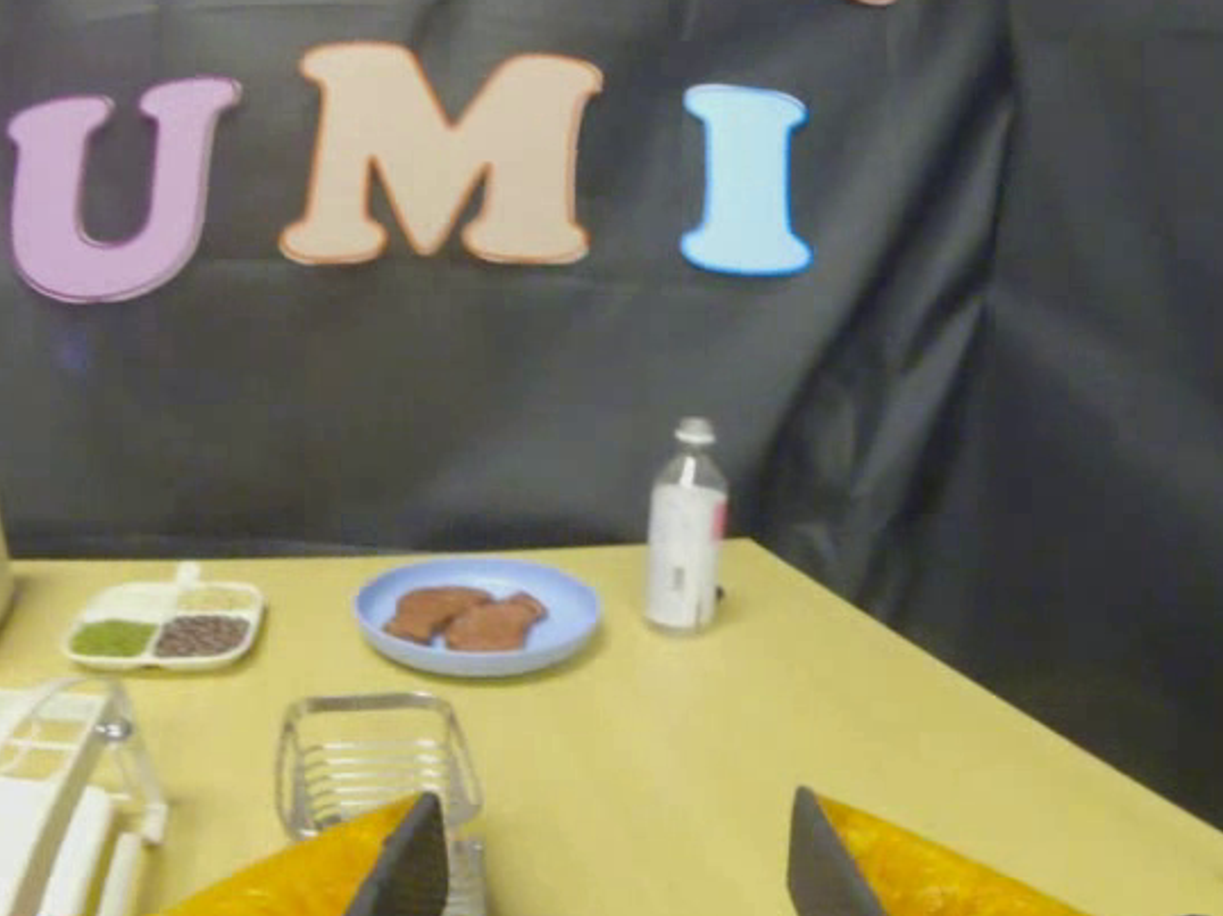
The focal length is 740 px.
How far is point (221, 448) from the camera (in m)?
0.77
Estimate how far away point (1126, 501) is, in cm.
82.4
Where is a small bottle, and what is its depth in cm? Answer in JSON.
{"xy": [687, 492], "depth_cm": 60.7}
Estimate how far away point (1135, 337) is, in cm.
79.5
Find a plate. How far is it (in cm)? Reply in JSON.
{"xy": [505, 578], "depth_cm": 68.3}
